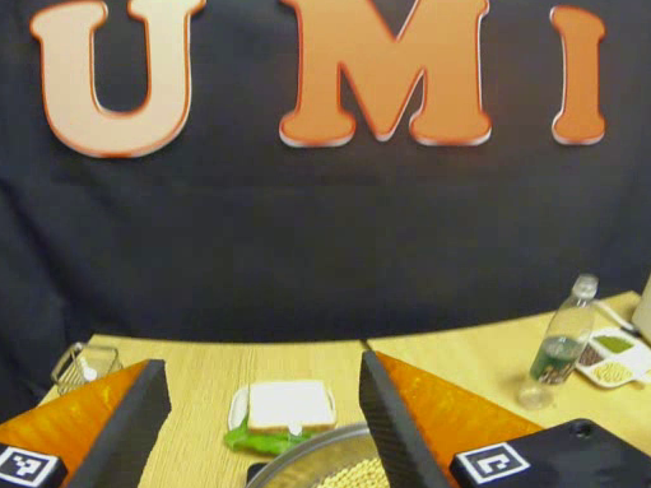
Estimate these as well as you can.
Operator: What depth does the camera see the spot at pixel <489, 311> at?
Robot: The depth of the spot at pixel <489, 311> is 737 millimetres.
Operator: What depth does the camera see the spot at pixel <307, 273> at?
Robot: The depth of the spot at pixel <307, 273> is 664 millimetres.
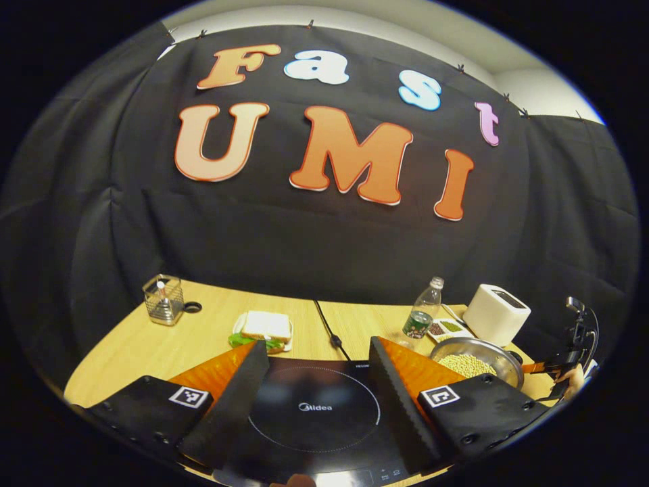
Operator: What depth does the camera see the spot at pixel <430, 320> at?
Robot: The depth of the spot at pixel <430, 320> is 437 millimetres.
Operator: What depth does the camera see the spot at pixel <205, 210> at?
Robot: The depth of the spot at pixel <205, 210> is 566 millimetres.
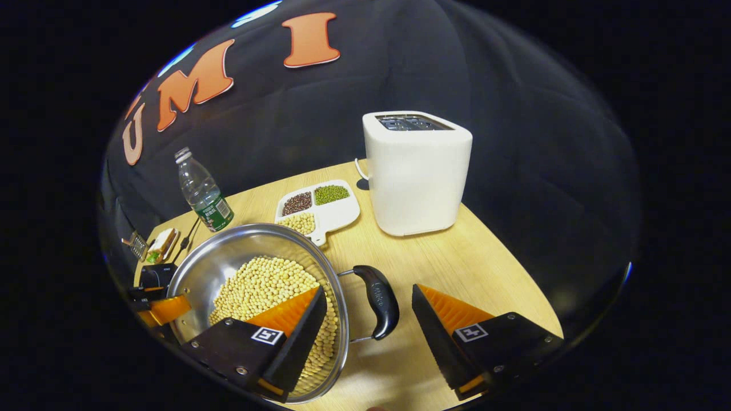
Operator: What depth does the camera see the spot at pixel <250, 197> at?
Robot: The depth of the spot at pixel <250, 197> is 425 millimetres.
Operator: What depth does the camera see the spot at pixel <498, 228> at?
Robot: The depth of the spot at pixel <498, 228> is 577 millimetres.
